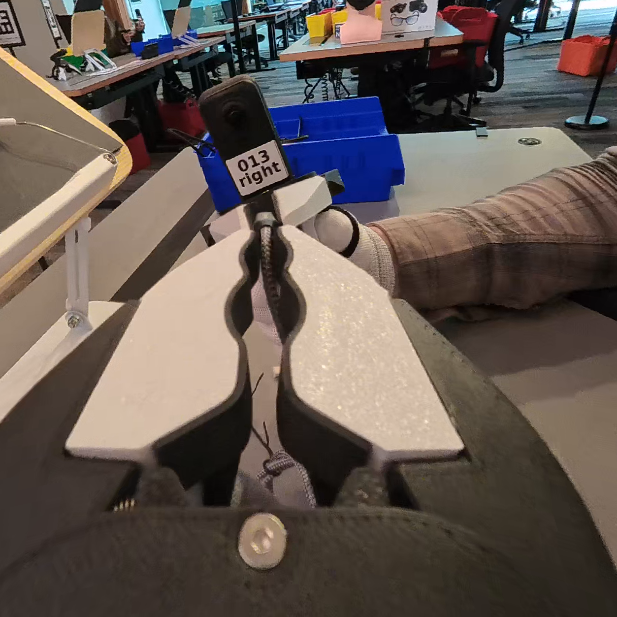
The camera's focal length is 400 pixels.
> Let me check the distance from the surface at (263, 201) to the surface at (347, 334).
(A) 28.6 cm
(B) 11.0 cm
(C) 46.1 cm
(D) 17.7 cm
D
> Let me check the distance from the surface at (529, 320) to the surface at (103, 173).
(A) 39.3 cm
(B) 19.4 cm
A
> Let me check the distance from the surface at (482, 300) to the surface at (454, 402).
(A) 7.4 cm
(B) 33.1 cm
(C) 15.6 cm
B
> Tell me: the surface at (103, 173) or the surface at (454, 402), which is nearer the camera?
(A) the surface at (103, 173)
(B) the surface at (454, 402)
B
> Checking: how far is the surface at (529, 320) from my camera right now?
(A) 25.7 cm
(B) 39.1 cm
B
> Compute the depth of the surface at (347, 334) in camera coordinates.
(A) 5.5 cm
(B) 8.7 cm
B
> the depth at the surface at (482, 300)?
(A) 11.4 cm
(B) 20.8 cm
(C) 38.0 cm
C
